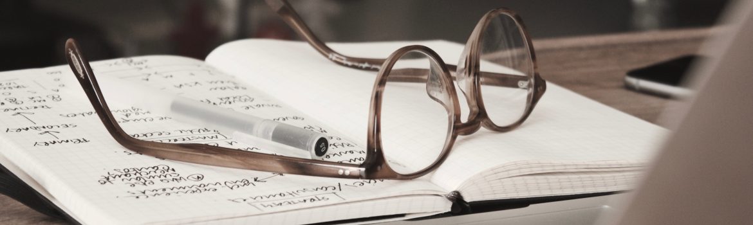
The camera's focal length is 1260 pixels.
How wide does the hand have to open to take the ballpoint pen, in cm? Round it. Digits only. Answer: 1
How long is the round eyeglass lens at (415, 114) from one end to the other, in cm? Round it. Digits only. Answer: 5
